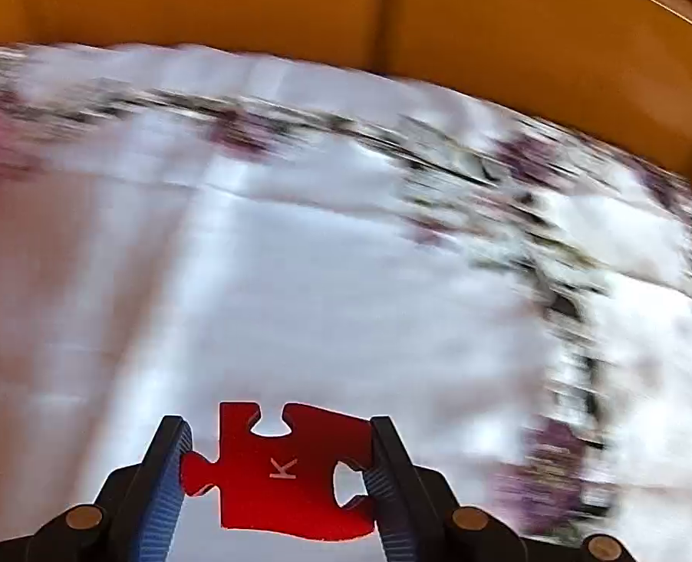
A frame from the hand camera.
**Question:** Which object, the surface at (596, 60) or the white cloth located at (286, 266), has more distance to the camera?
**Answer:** surface at (596, 60)

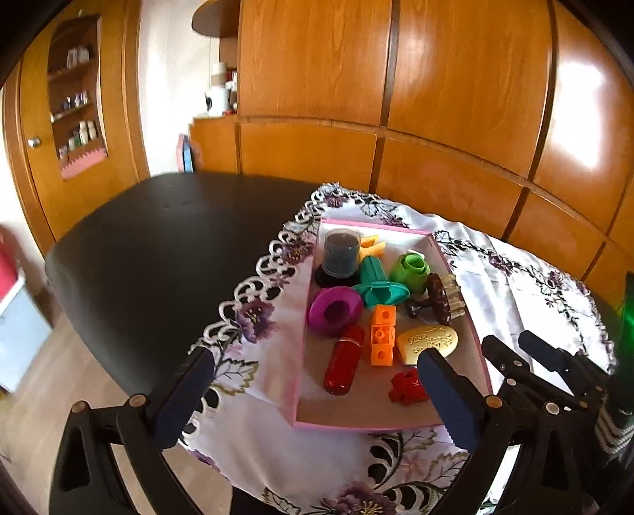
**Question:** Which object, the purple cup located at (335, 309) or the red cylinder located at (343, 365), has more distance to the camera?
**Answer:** purple cup

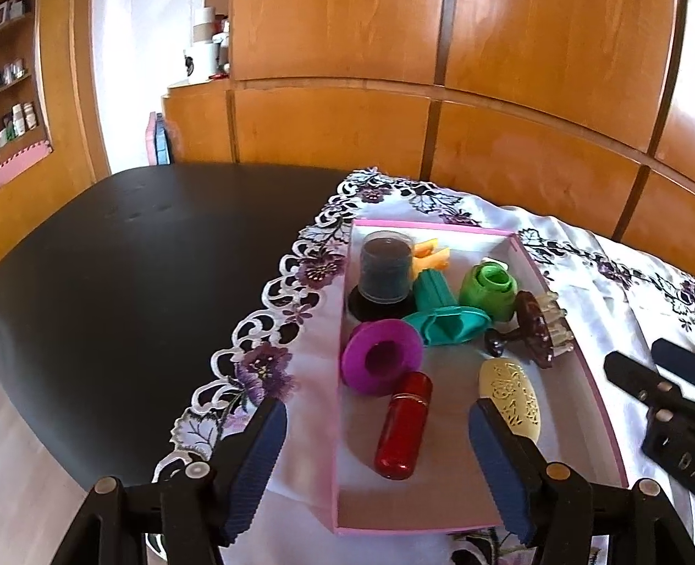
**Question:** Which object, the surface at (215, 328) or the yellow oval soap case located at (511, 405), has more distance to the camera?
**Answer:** surface at (215, 328)

